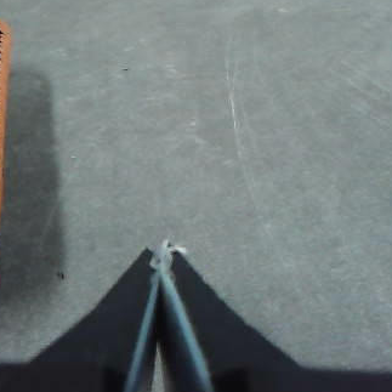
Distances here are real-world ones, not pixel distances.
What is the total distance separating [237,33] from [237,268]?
1.068 feet

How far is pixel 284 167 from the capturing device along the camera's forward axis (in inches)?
14.44

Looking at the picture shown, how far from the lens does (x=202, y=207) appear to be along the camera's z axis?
1.090 feet

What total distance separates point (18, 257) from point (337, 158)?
21.6 cm

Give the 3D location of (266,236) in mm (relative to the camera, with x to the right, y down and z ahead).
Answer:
(40, 22, 314)

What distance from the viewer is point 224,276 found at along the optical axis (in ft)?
0.950

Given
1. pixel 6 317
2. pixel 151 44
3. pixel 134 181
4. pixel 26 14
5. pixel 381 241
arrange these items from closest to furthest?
pixel 6 317 → pixel 381 241 → pixel 134 181 → pixel 151 44 → pixel 26 14

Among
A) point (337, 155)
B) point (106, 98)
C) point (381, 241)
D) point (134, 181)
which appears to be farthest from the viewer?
point (106, 98)

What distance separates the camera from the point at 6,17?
0.579 metres

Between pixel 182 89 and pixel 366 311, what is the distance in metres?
0.247

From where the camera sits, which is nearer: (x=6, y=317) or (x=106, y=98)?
(x=6, y=317)

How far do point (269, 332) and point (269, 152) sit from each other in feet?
0.494

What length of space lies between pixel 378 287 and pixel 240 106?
0.194 metres

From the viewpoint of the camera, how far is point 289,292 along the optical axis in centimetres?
28.3

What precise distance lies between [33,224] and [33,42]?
0.277 meters

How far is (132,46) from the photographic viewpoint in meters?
0.520

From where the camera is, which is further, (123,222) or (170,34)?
(170,34)

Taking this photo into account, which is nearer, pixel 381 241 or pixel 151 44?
pixel 381 241

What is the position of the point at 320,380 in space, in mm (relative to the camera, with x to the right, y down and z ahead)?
(13, 19, 60)

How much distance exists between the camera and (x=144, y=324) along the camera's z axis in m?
0.095

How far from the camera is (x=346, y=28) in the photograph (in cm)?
55.7

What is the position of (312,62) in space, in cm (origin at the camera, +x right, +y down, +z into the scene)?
(10.5, -12.1, 49.5)

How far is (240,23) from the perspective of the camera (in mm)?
569
